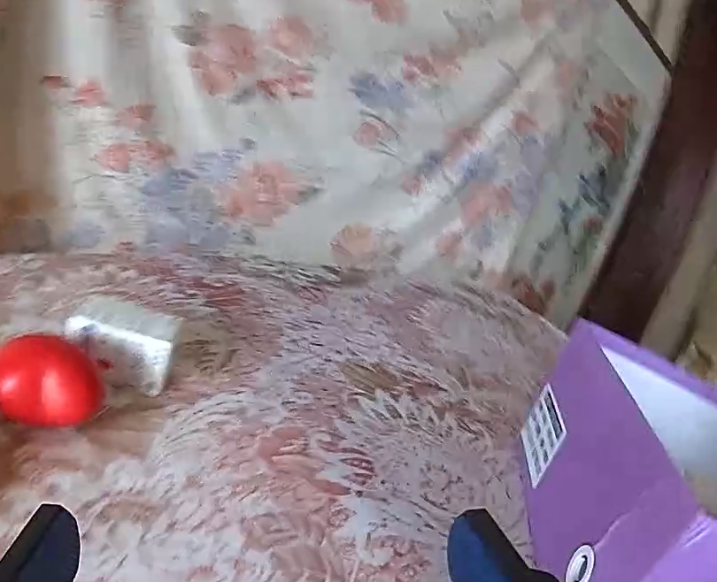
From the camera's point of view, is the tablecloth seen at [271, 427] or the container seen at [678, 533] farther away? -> the tablecloth
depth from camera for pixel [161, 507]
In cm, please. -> ~24.4 centimeters
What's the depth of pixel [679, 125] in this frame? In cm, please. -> ~213.6 centimeters
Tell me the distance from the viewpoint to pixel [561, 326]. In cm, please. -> ~183.3 centimeters
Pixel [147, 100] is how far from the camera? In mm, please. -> ~642 millimeters
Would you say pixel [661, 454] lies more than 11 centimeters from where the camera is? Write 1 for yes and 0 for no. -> 1
